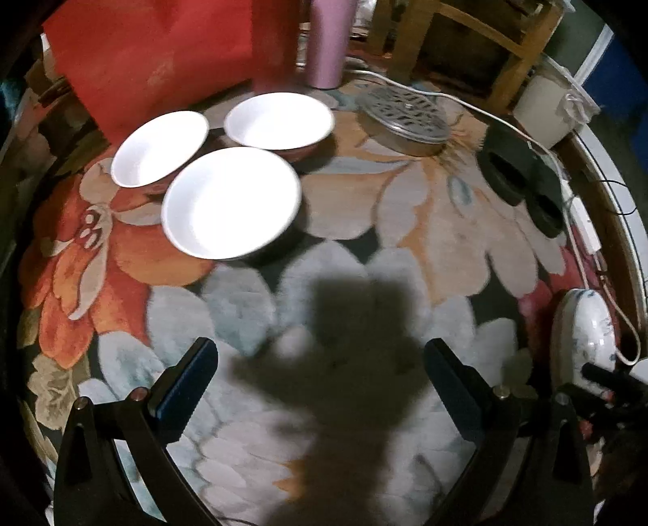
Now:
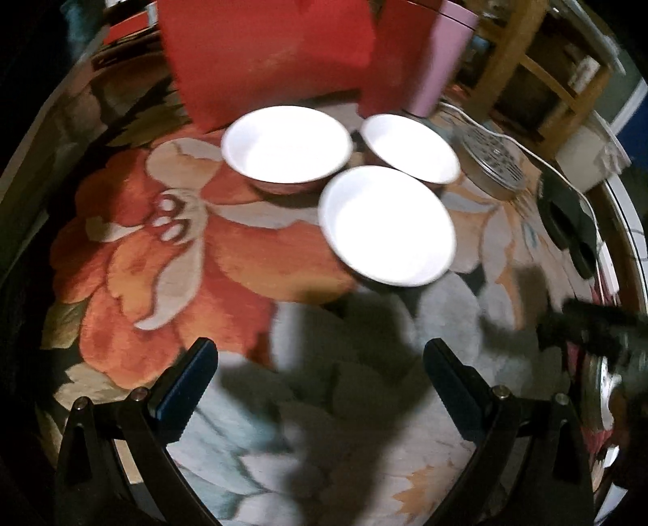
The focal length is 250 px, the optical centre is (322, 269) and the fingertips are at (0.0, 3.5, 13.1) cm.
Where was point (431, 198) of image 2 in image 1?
[280, 164]
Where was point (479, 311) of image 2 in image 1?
[367, 280]
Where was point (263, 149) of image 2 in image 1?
[150, 158]
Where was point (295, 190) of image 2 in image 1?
[162, 188]
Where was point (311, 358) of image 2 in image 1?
[175, 333]
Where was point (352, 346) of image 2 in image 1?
[209, 322]
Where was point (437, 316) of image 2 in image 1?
[304, 289]
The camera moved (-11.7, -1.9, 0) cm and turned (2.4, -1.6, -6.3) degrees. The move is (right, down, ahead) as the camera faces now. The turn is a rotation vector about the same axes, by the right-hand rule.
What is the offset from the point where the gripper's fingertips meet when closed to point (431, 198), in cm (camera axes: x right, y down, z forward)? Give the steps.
In image 1: (280, 164)
Lens distortion: too large to triangulate
Depth by eye ≈ 19.9 cm
Right of the camera ≈ 9.6 cm
Down from the camera ≈ -6.3 cm
From the fingertips = (right, down, depth) - fingertips = (9.6, -6.3, 19.9) - (0.0, 3.5, 13.1) = (9.6, -9.8, 6.8) cm
Between the fingers? no
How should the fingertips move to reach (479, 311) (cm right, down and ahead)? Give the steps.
In image 1: (367, 280)
Lens distortion: too large to triangulate
Depth by eye ≈ 21.7 cm
Right of the camera ≈ 16.1 cm
Down from the camera ≈ 4.3 cm
From the fingertips = (right, down, depth) - fingertips = (16.1, 4.3, 21.7) - (0.0, 3.5, 13.1) = (16.1, 0.8, 8.6) cm
Between the fingers? no
